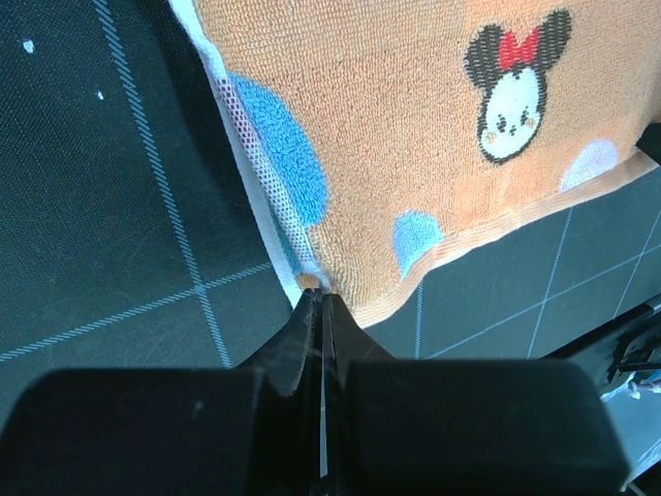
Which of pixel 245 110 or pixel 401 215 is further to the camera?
pixel 401 215

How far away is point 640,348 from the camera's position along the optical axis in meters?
0.392

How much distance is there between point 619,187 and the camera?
0.232 metres

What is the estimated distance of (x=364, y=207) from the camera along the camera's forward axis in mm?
156

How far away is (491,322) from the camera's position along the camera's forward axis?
265 mm

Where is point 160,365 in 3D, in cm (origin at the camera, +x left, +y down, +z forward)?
(7.0, 4.7, 16.6)

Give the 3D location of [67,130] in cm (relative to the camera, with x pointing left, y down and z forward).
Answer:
(7.4, -3.3, 11.2)

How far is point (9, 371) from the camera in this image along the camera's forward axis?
139mm

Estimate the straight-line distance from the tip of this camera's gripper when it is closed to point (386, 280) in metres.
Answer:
0.037

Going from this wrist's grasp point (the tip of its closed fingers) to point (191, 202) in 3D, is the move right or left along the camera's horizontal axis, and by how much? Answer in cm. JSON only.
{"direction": "left", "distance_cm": 4.4}

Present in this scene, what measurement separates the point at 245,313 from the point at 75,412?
141 millimetres

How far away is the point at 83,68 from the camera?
0.107m

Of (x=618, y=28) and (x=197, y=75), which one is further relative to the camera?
(x=618, y=28)

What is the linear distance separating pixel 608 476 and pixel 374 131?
131 millimetres

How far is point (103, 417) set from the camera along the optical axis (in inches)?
1.25

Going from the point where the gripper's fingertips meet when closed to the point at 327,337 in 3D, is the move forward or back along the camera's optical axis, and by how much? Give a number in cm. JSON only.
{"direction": "back", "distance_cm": 5.0}

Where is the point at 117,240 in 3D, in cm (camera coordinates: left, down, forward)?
(7.1, -0.3, 13.3)

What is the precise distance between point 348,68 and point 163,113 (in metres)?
0.059

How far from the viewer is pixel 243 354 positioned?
183 mm

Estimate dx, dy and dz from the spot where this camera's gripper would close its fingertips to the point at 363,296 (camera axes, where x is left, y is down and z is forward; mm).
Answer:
(-16, 1, 20)

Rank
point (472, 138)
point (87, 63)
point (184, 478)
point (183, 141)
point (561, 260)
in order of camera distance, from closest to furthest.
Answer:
point (184, 478)
point (87, 63)
point (183, 141)
point (472, 138)
point (561, 260)

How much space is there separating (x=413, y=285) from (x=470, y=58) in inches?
3.76

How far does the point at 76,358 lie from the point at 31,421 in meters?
0.138

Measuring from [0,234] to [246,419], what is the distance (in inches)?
4.94

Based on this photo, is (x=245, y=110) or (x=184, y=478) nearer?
(x=184, y=478)

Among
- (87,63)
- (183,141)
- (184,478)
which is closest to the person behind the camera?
(184,478)

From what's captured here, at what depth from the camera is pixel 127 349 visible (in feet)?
0.510
